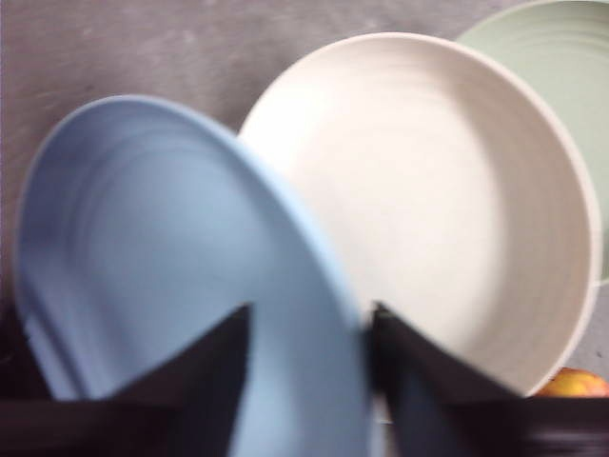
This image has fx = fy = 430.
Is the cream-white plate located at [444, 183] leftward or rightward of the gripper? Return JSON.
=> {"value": "right"}
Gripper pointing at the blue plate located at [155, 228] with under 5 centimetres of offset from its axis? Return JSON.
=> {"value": false}
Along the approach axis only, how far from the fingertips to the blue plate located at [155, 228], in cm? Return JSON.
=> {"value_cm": 5.5}
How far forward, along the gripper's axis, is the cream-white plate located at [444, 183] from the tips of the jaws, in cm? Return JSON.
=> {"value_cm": 9.7}
